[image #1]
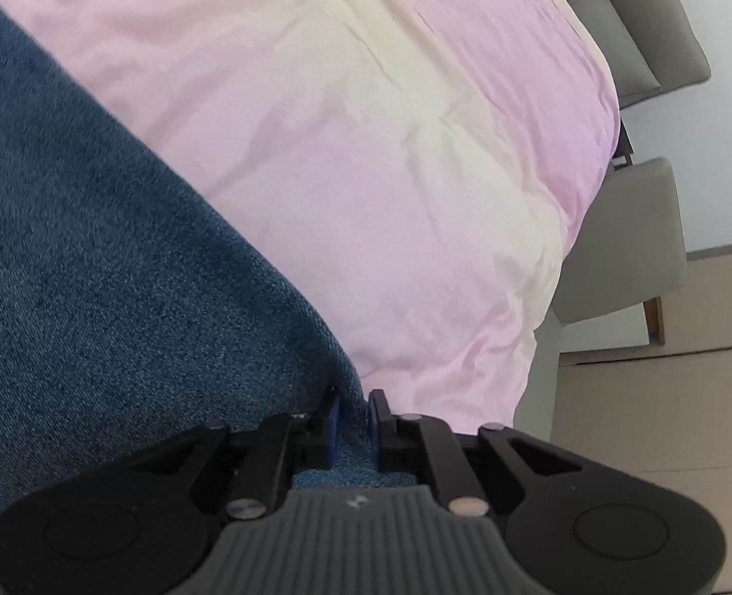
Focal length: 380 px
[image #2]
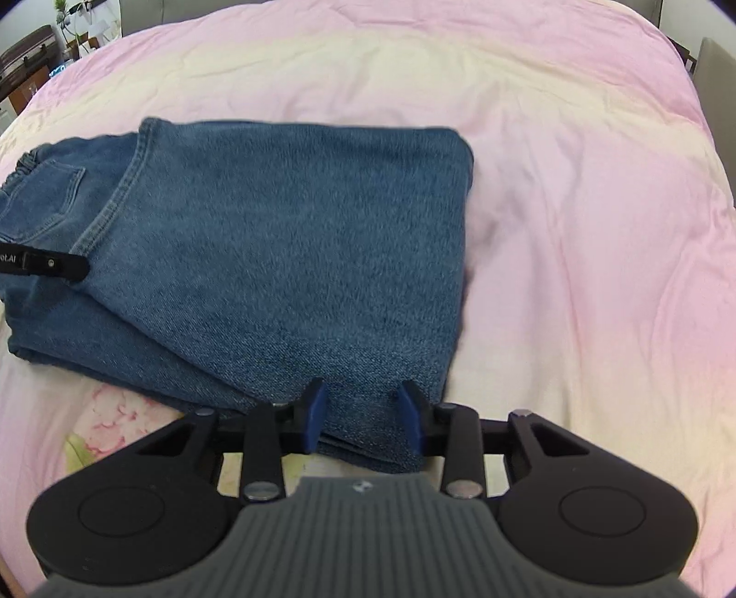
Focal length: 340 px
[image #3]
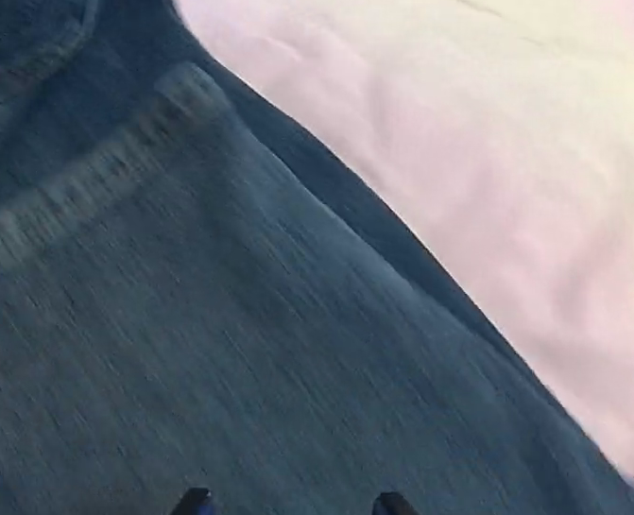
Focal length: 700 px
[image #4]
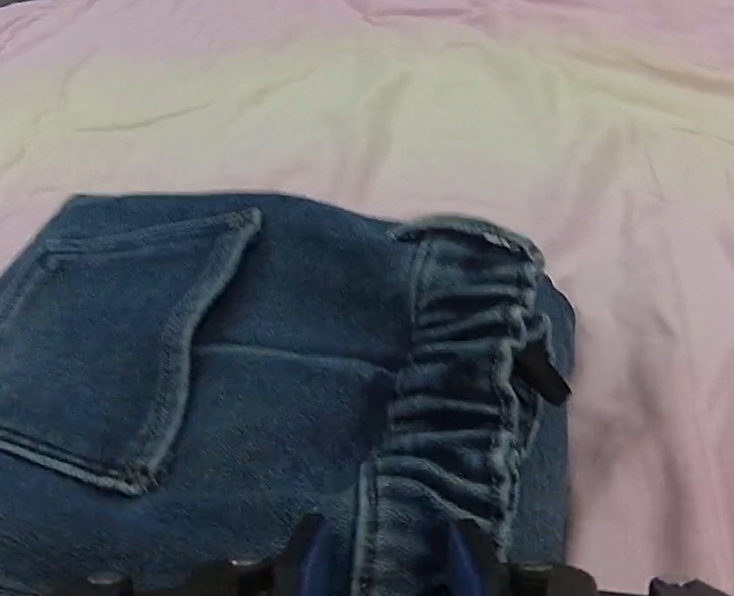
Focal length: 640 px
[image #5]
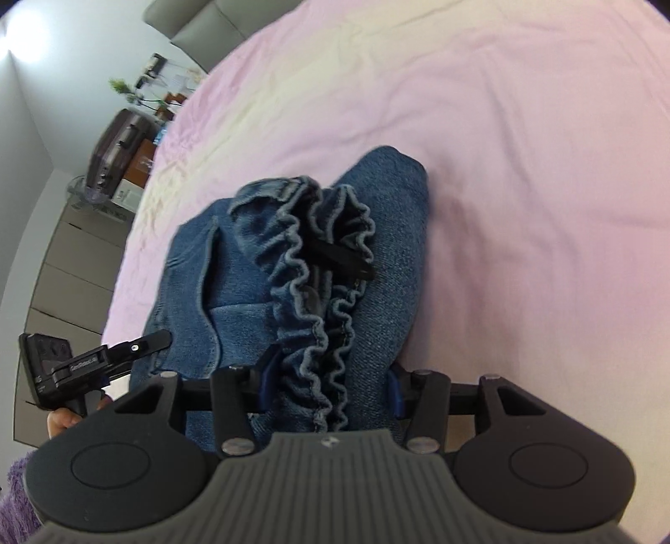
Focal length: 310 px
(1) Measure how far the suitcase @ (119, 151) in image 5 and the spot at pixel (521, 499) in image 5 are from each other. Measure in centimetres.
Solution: about 205.2 centimetres
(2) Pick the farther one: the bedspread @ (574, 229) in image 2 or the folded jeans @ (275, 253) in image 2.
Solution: the bedspread
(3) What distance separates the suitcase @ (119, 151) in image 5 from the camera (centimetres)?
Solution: about 139.5 centimetres
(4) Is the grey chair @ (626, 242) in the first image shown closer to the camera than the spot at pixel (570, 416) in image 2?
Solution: no
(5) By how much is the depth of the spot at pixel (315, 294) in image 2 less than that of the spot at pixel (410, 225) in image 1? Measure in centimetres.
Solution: 9.0 centimetres
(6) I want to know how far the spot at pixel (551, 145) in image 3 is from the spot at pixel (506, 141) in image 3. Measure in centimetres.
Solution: about 2.7 centimetres
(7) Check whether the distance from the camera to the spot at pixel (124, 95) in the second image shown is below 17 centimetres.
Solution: no
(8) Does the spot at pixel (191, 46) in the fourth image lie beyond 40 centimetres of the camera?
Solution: yes
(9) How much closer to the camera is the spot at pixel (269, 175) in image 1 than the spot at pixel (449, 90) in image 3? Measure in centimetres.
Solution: 16.8 centimetres
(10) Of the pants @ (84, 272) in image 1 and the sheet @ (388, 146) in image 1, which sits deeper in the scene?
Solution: the sheet
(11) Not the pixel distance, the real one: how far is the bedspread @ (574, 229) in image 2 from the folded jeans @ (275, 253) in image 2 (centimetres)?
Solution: about 21.3 centimetres
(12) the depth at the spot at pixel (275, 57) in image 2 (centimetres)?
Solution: about 38.0 centimetres
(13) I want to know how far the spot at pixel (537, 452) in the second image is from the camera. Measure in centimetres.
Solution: about 6.5 centimetres
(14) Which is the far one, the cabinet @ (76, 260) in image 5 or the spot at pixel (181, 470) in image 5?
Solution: the cabinet @ (76, 260) in image 5
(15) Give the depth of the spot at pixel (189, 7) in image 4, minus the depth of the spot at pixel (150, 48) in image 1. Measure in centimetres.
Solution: 53.1 centimetres
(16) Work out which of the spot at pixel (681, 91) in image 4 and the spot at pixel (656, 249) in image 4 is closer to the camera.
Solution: the spot at pixel (656, 249) in image 4
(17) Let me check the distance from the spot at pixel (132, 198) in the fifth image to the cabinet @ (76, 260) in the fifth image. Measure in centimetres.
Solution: about 141.5 centimetres
